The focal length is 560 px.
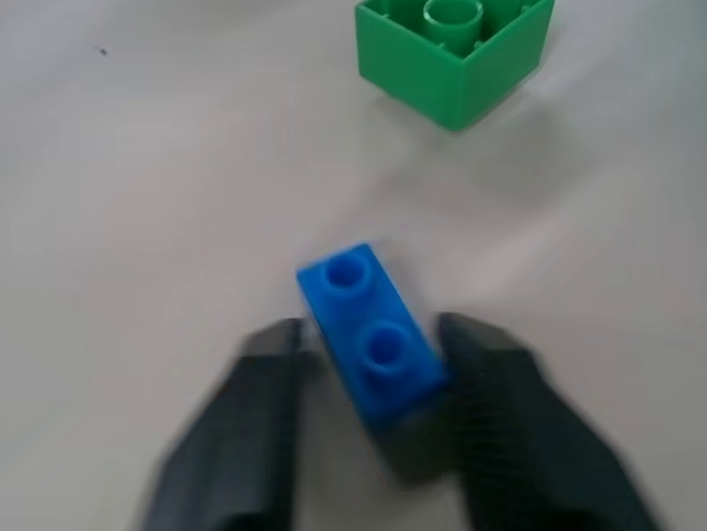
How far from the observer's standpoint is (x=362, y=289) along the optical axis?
94 mm

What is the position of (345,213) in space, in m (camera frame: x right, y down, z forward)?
(-0.002, -0.011, 0.123)

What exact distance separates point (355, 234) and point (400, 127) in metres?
0.034

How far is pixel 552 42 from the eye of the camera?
148 millimetres

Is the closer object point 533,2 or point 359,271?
point 359,271

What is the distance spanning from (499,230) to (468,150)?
2.4 cm

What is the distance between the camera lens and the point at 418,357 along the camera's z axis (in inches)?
3.45

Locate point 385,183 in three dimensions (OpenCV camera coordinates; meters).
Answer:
(0.007, -0.019, 0.128)

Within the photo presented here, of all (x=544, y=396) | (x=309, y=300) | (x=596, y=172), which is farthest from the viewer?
(x=596, y=172)

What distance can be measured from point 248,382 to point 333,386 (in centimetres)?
2.6

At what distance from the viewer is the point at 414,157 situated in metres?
0.132

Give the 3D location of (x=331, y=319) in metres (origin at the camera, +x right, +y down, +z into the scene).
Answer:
(-0.004, 0.009, 0.093)

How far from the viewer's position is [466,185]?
12.6 centimetres

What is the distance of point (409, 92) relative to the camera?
0.131 metres

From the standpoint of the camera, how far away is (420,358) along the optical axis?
87 millimetres

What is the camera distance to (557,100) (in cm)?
13.7

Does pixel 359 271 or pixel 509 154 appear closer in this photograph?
pixel 359 271

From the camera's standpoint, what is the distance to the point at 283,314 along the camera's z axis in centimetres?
10.9

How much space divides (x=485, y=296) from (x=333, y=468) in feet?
0.146

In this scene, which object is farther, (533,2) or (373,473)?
(533,2)

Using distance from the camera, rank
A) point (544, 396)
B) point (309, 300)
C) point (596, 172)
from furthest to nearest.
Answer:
1. point (596, 172)
2. point (309, 300)
3. point (544, 396)

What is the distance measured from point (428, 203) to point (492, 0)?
0.051 meters
